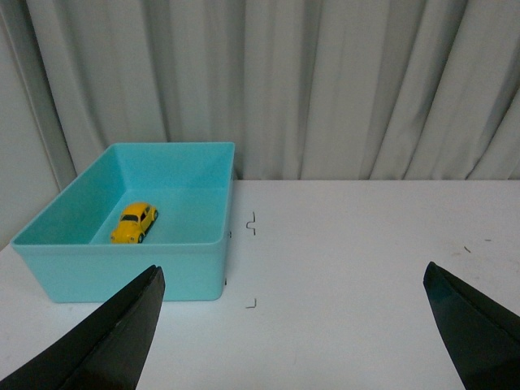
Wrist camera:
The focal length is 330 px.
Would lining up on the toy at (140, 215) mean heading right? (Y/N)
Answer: N.
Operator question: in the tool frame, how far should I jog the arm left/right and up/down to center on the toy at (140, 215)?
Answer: It's 19.2 cm left and 20.1 cm down in the gripper's frame.
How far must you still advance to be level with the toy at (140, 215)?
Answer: Close to 34.1 cm.
